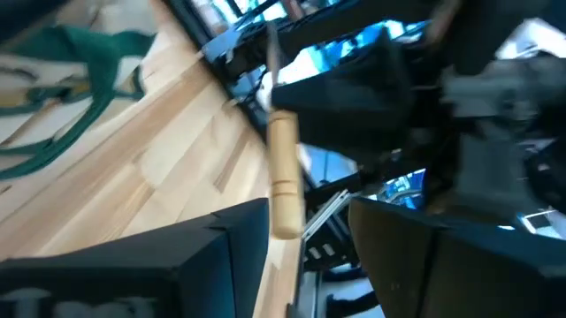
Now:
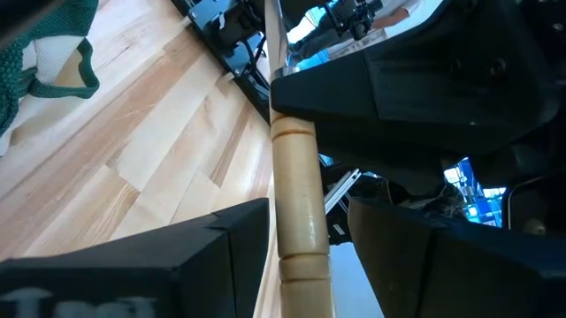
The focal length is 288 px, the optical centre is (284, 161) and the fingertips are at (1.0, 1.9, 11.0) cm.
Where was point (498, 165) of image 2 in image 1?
[406, 143]
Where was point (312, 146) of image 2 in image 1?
[295, 128]
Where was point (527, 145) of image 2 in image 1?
[423, 128]
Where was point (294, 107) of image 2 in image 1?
[285, 103]
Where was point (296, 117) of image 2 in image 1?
[285, 109]
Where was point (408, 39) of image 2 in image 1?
[348, 67]
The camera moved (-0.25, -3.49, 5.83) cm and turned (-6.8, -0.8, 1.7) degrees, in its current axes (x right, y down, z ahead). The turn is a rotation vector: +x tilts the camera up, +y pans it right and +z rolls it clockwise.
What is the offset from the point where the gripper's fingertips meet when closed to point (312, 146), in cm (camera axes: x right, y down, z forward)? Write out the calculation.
In image 1: (295, 128)
Lens distortion: small
Without the rotation = (295, 128) rotated by (6.8, 0.8, -1.7) degrees = (298, 92)
Disparity in y = 92 - 146 = -54 px
Pixels from centre = 92 - 161 = -69 px
Depth = (focal length × move down - pixels from centre × move ahead) / disparity = (288 × (-3.49) - (-69) × 5.83) / (-54) = (-1005.12 - (-402.27)) / (-54) = -602.85 / (-54) = 11.2 cm
Right of the camera = (x - centre x) × depth / focal length = (312 - 284) × 11.2 / 288 = 1.1 cm
Down from the camera = (y - centre y) × depth / focal length = (146 - 161) × 11.2 / 288 = -0.6 cm
Offset = (right, down, depth) - fingertips = (1.1, -0.6, 11.2) - (1.0, 1.9, 11.0) = (0.1, -2.5, 0.2) cm
Would the fingertips close on that exact spot? no
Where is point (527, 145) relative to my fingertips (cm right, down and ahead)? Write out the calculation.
In image 1: (423, 128)
Lens distortion: small
Without the rotation = (423, 128) rotated by (6.8, 0.8, -1.7) degrees = (430, 88)
Disparity in x = 430 - 527 = -97 px
Pixels from centre = 430 - 284 = 146 px
Depth = (focal length × move right - pixels from centre × move ahead) / disparity = (288 × (-0.25) - 146 × 5.83) / (-97) = (-72 - 851.18) / (-97) = -923.18 / (-97) = 9.5 cm
Right of the camera ≈ 8.2 cm
Down from the camera ≈ -0.6 cm
Offset = (right, down, depth) - fingertips = (8.2, -0.6, 9.5) - (1.0, 1.9, 11.0) = (7.2, -2.5, -1.5) cm
Would the fingertips close on that exact spot? no
